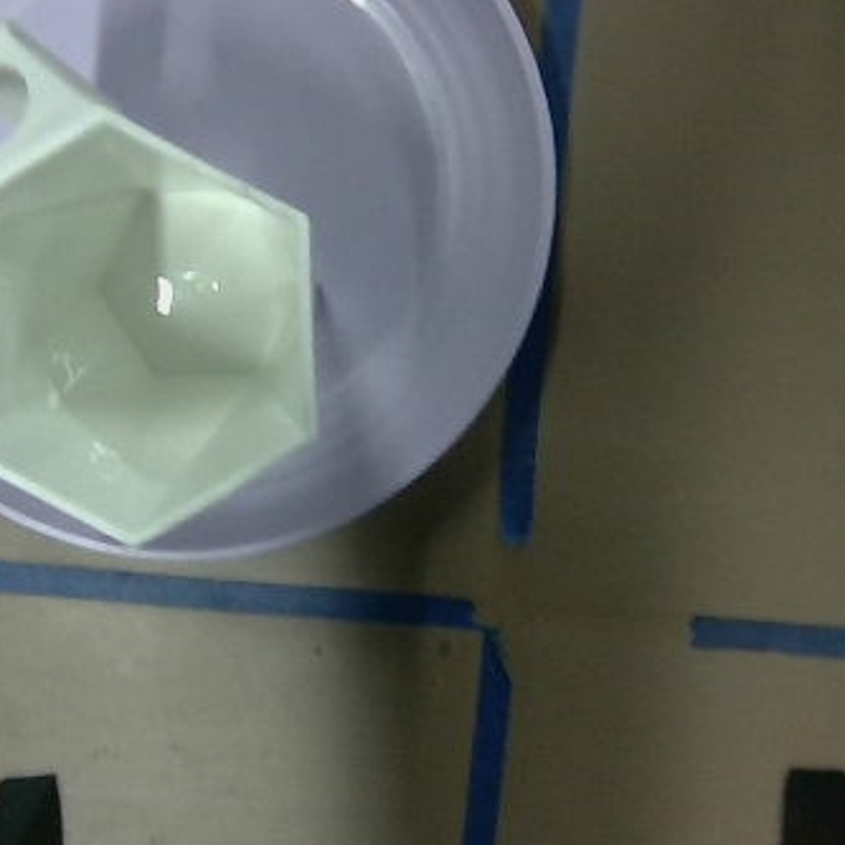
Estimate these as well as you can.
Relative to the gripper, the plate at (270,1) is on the left.
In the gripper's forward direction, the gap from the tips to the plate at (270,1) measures 0.17 m.
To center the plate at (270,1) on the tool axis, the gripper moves 0.03 m to the left and 0.14 m up.
